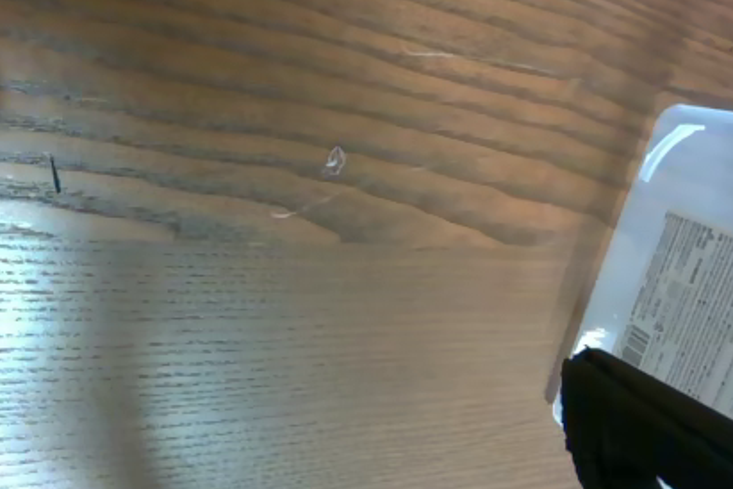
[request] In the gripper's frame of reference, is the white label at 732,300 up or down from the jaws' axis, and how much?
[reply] Down: 5.7 centimetres
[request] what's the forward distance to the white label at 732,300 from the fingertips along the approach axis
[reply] 9.2 centimetres
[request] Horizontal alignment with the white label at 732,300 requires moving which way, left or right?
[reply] Right
